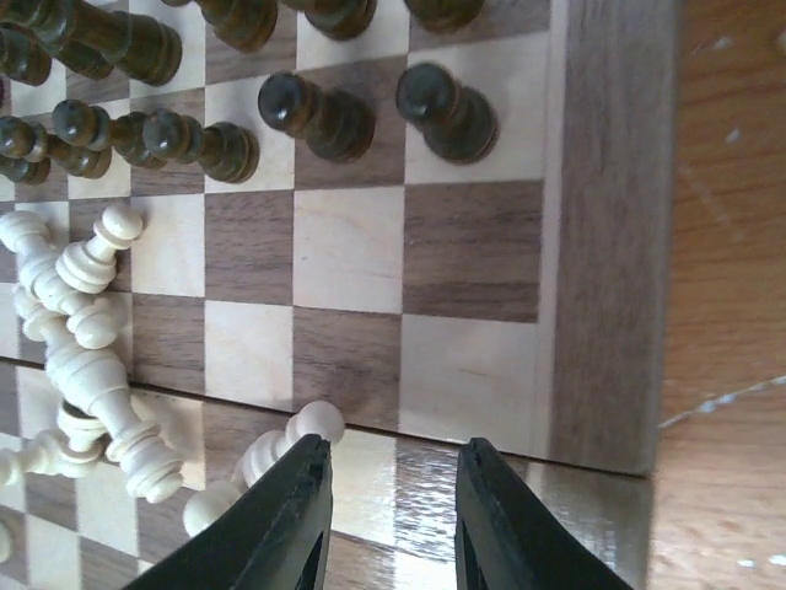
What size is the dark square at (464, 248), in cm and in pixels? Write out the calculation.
Physical size ~ 3.0 cm
Opposite edges: (405, 246), (540, 251)
Size in the image = sqrt((540 - 405)**2 + (251 - 246)**2) = 135 px
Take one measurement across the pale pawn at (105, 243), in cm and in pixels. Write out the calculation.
Physical size ~ 2.9 cm
Opposite edges: (70, 286), (133, 210)
Size in the image = sqrt((133 - 70)**2 + (286 - 210)**2) = 99 px
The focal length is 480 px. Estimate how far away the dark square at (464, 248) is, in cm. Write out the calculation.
Depth = focal length * physical size / size in the image = 480 * 3.0 / 135 = 10.7 cm
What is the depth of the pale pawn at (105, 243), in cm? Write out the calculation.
Depth = focal length * physical size / size in the image = 480 * 2.9 / 99 = 14.1 cm
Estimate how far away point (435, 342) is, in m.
0.109
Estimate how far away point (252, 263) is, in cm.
12.9
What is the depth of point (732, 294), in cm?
10.7
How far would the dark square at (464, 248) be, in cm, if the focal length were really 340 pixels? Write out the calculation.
Depth = focal length * physical size / size in the image = 340 * 3.0 / 135 = 7.6 cm
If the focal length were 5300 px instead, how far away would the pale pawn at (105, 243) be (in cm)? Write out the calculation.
Depth = focal length * physical size / size in the image = 5300 * 2.9 / 99 = 155.3 cm
